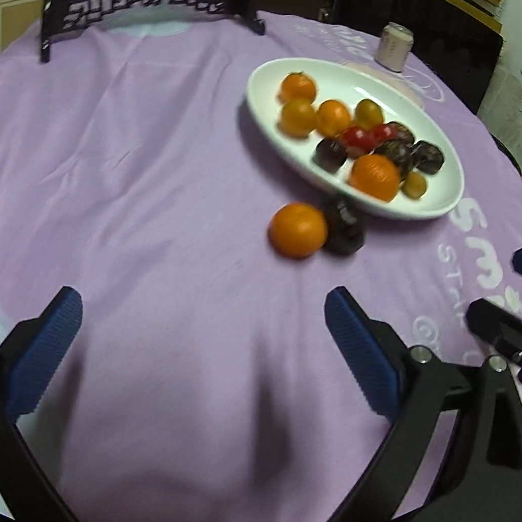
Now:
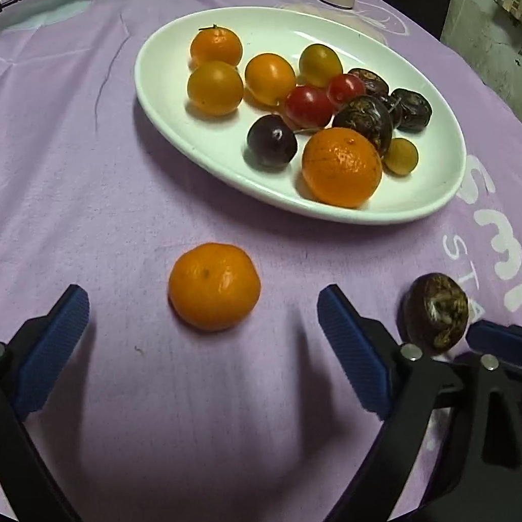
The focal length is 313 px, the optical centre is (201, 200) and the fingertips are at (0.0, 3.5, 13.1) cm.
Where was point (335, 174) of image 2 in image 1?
[370, 180]
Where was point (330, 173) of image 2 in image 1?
[367, 179]
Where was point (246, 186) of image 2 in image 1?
[318, 174]
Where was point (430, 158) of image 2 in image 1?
[437, 190]
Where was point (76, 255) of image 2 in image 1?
[198, 203]
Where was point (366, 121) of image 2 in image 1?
[395, 155]
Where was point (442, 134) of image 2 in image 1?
[448, 175]
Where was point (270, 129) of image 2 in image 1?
[331, 144]
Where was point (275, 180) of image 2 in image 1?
[332, 176]
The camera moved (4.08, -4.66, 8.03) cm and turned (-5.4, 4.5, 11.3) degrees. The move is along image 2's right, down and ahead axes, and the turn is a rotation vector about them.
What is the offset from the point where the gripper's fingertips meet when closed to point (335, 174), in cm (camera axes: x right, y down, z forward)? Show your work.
Same point in image 1: (370, 180)
Lens distortion: too large to triangulate
Depth ≈ 14.2 cm
Right of the camera ≈ 6.5 cm
Down from the camera ≈ -1.3 cm
From the fingertips = (right, down, depth) − fingertips = (6.5, -1.3, 14.2) − (0.0, 3.5, 13.1) = (6.5, -4.8, 1.1) cm
Is that point where the fingertips would close? no
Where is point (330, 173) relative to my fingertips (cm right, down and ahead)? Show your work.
Same point in image 1: (367, 179)
Lens distortion: too large to triangulate
Depth ≈ 14.3 cm
Right of the camera ≈ 6.3 cm
Down from the camera ≈ -1.3 cm
From the fingertips = (right, down, depth) − fingertips = (6.3, -1.3, 14.3) − (0.0, 3.5, 13.1) = (6.3, -4.8, 1.2) cm
Is that point where the fingertips would close? no
